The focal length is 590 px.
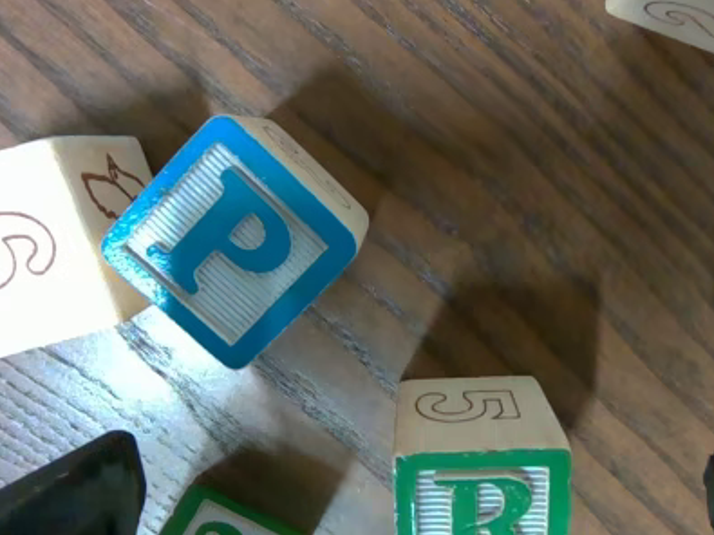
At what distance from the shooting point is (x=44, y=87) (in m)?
0.120

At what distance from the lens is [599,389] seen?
12.3 centimetres

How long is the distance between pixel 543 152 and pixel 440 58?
27 millimetres

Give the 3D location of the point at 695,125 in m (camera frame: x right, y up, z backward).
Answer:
(0.067, 0.028, -0.109)

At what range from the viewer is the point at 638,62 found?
10.8cm

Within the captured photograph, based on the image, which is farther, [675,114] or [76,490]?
[675,114]

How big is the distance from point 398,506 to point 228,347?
0.039 metres

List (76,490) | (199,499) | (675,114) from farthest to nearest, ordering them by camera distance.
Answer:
(199,499) > (675,114) > (76,490)

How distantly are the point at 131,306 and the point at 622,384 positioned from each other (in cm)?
9.8

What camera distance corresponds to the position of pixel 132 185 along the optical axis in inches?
4.35

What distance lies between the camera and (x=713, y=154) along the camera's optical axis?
11.0 cm

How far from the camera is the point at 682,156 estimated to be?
0.364 feet

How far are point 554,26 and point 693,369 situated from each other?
0.255 ft

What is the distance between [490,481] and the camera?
0.315 feet

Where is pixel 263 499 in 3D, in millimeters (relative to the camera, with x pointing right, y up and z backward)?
(-21, -52, -135)

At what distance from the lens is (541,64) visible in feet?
0.361

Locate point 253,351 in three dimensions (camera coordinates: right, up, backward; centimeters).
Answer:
(-1.6, -1.3, -9.5)

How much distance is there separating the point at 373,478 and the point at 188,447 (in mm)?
41

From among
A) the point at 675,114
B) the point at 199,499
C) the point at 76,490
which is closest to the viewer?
the point at 76,490

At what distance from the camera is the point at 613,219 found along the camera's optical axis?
0.115 meters
